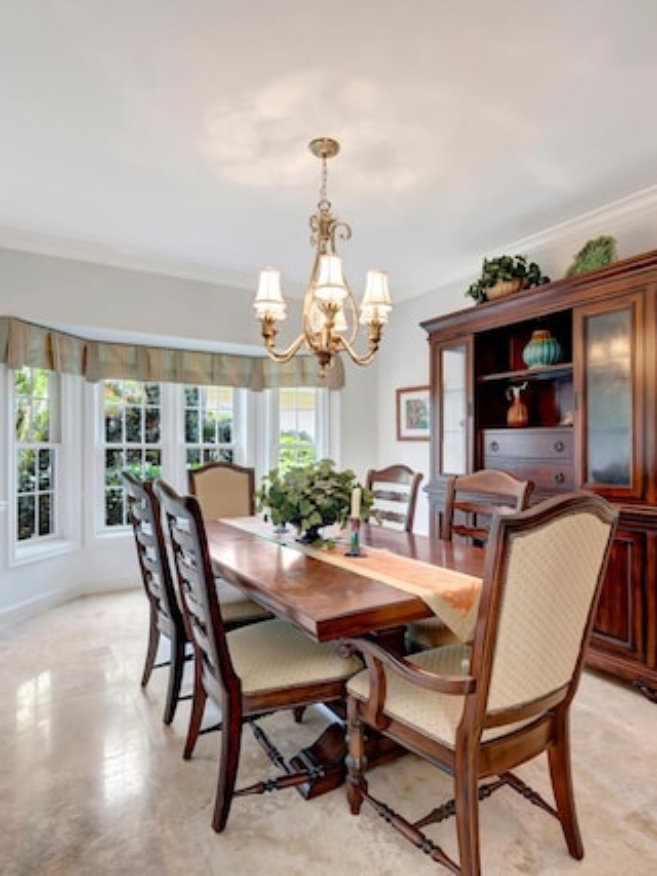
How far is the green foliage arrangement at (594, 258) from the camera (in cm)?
295.0
